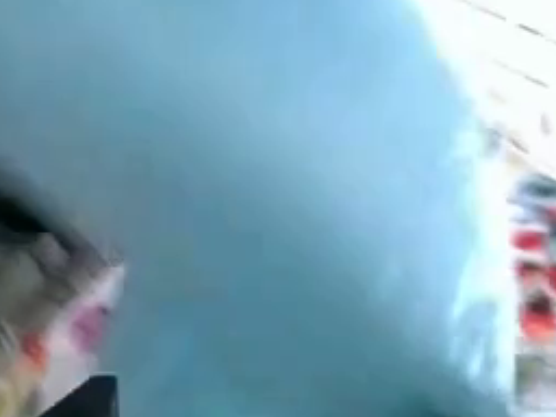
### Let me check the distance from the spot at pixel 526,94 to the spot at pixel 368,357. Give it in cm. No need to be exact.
I'd say 428 centimeters.

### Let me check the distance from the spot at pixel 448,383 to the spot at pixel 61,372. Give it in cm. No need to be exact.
I'd say 153 centimeters.

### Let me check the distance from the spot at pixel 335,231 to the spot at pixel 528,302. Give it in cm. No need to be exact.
I'd say 116 centimeters.

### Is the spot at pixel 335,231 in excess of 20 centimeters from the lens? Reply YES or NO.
NO

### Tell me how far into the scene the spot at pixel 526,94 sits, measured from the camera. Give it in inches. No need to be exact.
I'd say 162 inches.

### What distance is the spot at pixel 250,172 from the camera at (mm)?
Depth: 85 millimeters.

